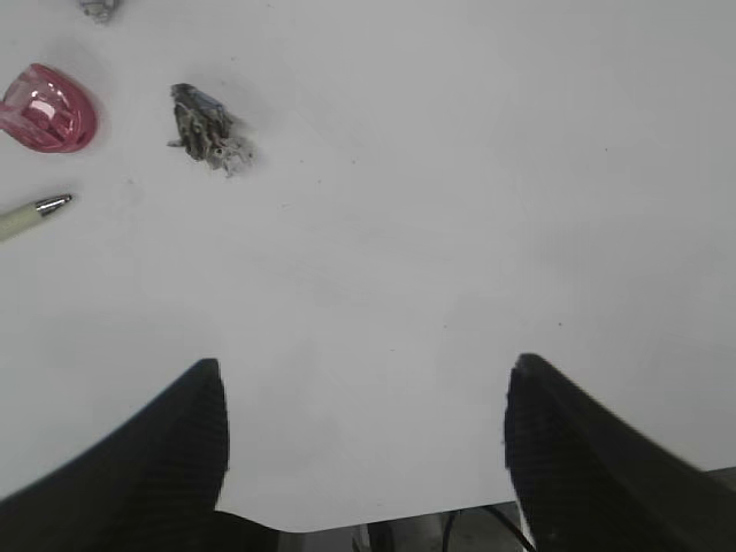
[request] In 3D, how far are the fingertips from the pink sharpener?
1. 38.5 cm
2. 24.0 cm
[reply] 2.
